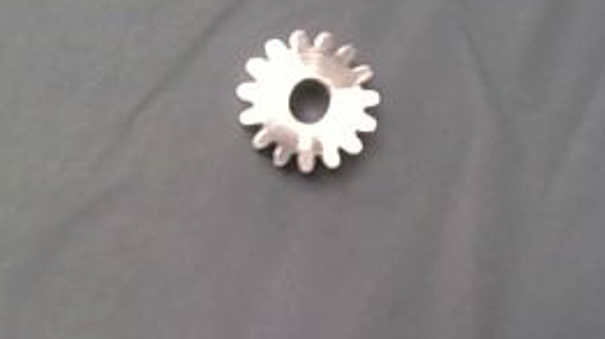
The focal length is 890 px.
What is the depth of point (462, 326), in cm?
36.4
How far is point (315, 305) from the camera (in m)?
0.357
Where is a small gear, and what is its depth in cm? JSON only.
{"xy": [310, 100], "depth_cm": 33.0}
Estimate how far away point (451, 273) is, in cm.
36.1
